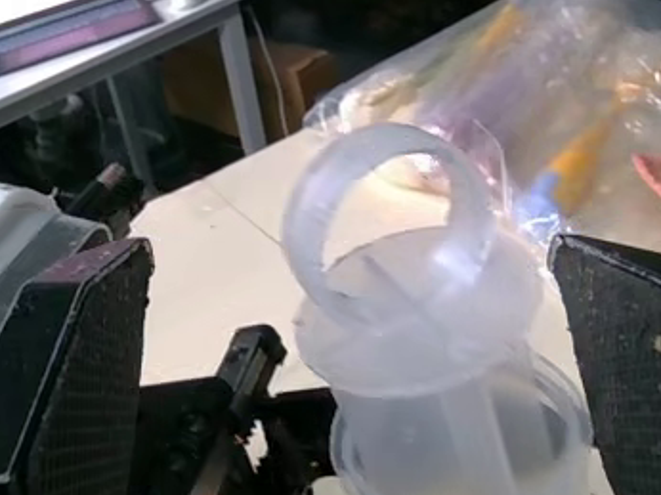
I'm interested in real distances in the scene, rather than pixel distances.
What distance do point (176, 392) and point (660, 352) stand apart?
115 millimetres

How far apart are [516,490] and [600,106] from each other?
55.7 cm

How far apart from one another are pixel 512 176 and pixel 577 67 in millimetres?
152

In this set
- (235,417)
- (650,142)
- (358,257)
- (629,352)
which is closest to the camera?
(629,352)

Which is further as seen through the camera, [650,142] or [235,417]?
[650,142]

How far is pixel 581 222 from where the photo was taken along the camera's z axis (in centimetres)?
52.5

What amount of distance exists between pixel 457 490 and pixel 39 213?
0.311 ft

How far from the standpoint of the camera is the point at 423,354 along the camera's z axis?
0.108 meters

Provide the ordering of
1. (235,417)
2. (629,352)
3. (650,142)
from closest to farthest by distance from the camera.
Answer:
(629,352) < (235,417) < (650,142)

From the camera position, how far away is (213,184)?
712mm

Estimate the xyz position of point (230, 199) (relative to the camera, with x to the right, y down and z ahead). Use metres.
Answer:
(-0.092, -0.044, 0.685)

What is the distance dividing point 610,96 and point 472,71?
11.1 centimetres

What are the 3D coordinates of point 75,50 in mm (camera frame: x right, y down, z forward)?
(-481, -372, 1390)

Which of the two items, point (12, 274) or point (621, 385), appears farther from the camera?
point (12, 274)

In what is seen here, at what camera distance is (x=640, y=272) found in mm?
83

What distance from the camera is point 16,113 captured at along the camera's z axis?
4.136 ft

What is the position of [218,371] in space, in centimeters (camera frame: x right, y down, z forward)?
(-2.6, 2.9, 17.7)

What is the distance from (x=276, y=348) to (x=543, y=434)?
9.1 centimetres

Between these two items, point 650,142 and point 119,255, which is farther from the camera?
point 650,142

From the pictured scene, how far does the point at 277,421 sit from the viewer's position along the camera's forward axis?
0.175 meters

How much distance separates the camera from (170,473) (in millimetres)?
144

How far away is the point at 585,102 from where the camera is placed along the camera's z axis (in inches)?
24.24

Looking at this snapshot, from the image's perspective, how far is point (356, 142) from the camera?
0.410 feet
